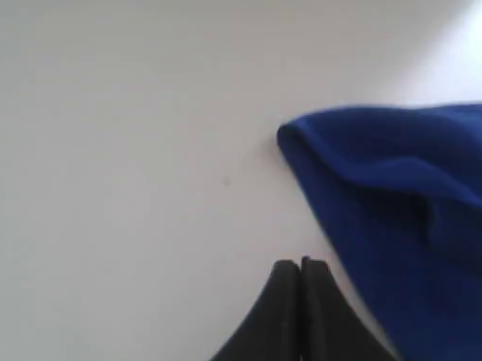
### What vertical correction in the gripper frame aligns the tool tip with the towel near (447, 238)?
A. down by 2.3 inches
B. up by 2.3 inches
A

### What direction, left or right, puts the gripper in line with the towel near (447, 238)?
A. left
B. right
B

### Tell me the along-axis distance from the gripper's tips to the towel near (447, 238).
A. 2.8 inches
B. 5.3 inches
B

